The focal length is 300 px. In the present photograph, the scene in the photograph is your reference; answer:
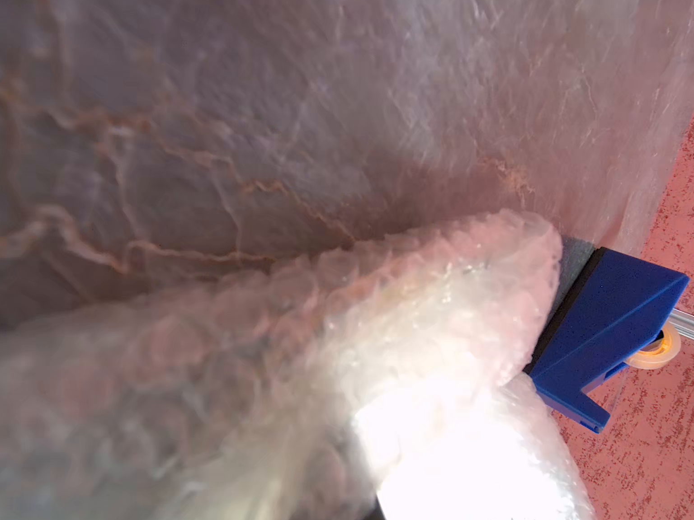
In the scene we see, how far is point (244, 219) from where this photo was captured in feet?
0.205

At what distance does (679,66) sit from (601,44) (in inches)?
7.72

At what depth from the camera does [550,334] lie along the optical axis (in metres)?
0.298

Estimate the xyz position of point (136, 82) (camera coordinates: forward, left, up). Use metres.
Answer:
(0.044, 0.031, 0.025)

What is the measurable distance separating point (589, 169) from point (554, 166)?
0.217ft

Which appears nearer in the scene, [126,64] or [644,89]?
[126,64]

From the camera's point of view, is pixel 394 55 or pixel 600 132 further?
pixel 600 132

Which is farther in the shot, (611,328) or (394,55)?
(611,328)

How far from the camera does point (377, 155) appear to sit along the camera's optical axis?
8.0cm

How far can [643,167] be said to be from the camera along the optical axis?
318mm

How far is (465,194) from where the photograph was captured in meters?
0.115

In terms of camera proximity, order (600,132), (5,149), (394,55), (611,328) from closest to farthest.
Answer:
1. (5,149)
2. (394,55)
3. (600,132)
4. (611,328)

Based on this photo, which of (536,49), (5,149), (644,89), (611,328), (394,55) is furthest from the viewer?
(611,328)

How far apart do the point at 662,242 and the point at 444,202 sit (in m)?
0.713

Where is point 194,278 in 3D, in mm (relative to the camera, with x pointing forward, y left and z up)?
(60, 31, -3)

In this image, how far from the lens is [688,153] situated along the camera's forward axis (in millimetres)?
440

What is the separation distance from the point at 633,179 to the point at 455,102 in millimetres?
328

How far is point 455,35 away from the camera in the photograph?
3.21 inches

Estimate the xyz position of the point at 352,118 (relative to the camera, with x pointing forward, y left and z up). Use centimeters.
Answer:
(7.0, -0.1, 3.1)

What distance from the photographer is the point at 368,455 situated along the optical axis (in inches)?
3.26

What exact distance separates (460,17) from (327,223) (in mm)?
62

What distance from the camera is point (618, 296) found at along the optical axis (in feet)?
0.942

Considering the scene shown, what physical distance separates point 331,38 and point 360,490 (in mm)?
89
